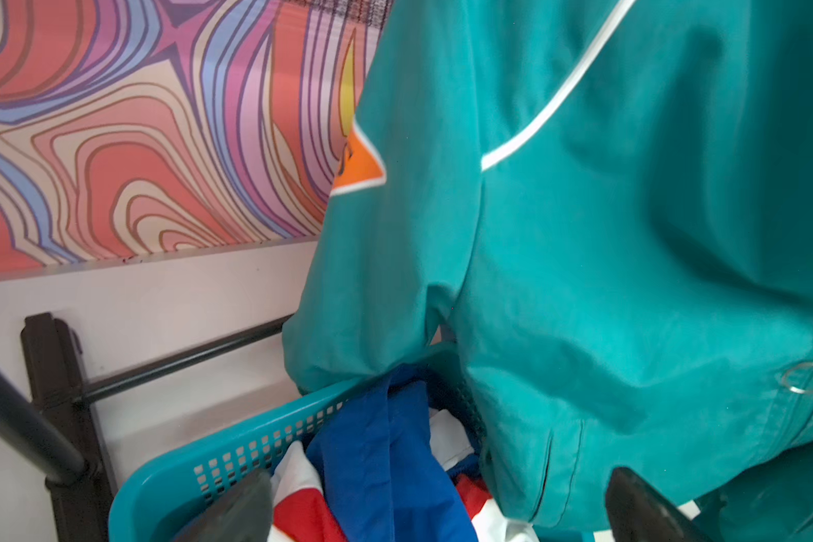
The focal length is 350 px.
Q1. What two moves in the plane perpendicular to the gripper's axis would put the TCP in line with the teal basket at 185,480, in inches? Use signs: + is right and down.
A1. [-8.5, 6.9]

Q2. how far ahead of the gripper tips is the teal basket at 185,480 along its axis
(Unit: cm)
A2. 13.2

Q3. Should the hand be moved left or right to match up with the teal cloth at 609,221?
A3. right

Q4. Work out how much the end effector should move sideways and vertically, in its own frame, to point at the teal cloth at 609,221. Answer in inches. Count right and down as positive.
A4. [3.5, -1.5]

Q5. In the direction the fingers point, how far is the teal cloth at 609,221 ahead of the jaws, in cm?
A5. 11.6

